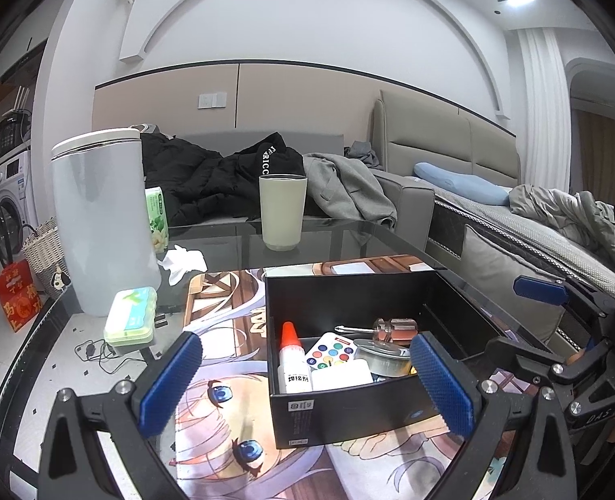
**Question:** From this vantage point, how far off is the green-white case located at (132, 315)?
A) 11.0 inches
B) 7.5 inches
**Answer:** B

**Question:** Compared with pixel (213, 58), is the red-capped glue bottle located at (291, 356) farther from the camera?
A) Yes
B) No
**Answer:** B

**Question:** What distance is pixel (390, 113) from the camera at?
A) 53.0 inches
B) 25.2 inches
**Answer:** A

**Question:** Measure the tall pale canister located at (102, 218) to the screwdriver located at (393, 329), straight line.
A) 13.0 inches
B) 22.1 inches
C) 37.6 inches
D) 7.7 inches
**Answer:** A

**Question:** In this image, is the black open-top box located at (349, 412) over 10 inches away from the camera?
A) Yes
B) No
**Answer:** B

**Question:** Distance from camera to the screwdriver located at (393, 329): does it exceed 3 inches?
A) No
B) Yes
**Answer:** B

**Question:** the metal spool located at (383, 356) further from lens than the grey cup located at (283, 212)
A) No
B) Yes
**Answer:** A

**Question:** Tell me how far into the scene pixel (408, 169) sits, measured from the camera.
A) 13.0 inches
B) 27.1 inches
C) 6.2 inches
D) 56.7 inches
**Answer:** D

